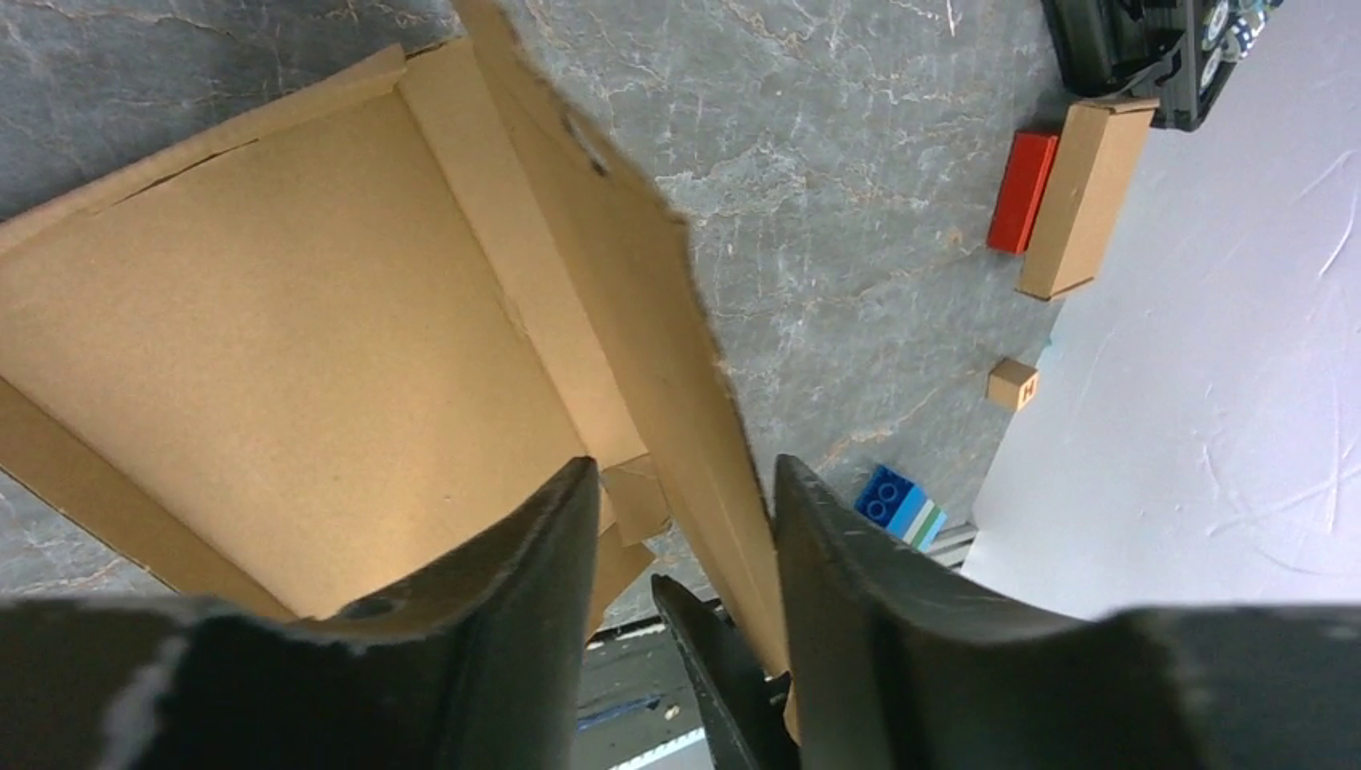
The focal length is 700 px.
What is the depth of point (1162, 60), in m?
0.460
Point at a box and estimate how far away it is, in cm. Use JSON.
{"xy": [1103, 137], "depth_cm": 44.0}
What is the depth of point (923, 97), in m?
0.388
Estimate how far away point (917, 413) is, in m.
0.545
